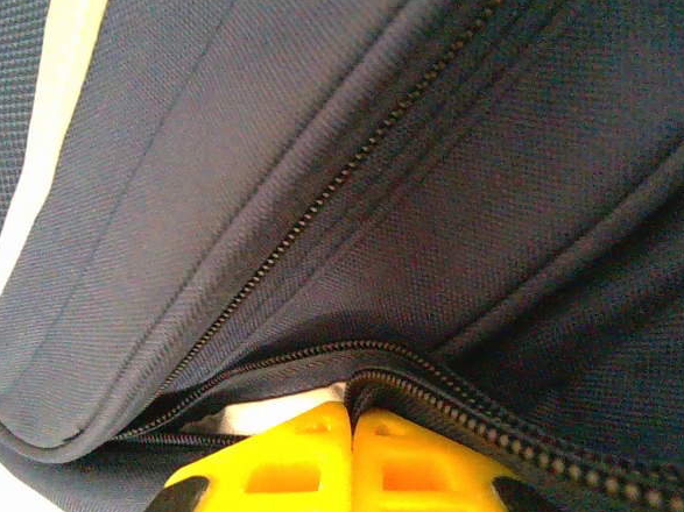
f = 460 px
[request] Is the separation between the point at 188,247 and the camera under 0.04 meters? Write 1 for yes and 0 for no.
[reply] 0
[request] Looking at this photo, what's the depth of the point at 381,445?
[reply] approx. 7.3 centimeters
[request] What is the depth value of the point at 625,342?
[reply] approx. 8.0 centimeters
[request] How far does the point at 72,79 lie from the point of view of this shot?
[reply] approx. 9.1 centimeters
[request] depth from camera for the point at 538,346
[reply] approx. 8.4 centimeters
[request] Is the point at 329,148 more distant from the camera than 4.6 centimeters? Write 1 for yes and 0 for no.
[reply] 1
